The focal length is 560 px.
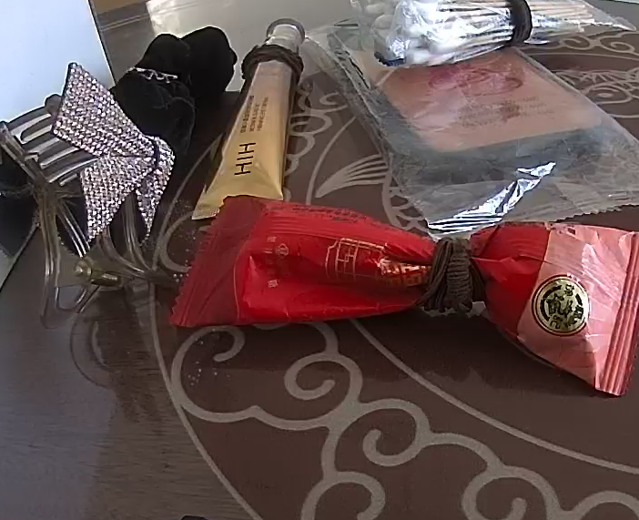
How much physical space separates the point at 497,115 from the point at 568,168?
0.033 m

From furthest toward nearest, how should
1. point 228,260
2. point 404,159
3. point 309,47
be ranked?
point 309,47 → point 404,159 → point 228,260

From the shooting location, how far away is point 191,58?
0.786 ft

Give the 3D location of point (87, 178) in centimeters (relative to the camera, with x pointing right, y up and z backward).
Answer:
(-6.2, 2.3, -14.0)

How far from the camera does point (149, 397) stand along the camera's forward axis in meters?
0.148

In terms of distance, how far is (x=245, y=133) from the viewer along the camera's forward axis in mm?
218

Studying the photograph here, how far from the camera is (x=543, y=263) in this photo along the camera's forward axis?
0.392ft

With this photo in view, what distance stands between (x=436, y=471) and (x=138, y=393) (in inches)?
3.35

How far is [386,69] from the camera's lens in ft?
0.785

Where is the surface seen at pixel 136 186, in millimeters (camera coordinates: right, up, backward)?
(-56, 24, -165)

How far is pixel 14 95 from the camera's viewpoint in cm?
20.9

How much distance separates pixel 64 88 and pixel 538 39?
0.688 ft

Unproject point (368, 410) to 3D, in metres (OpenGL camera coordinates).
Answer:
(0.011, -0.036, -0.130)

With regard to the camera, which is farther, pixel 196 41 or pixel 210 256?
pixel 196 41

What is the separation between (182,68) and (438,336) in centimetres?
17.2

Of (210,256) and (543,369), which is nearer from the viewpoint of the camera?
(543,369)

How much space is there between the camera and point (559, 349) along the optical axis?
12.1 centimetres

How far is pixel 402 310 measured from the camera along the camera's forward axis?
15.1 centimetres

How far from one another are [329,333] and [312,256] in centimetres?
2.4

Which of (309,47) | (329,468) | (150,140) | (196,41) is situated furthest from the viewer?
(309,47)

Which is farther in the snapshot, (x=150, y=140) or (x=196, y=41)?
(x=196, y=41)

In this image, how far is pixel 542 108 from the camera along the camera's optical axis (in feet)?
0.641

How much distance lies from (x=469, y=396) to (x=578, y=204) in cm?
8.3
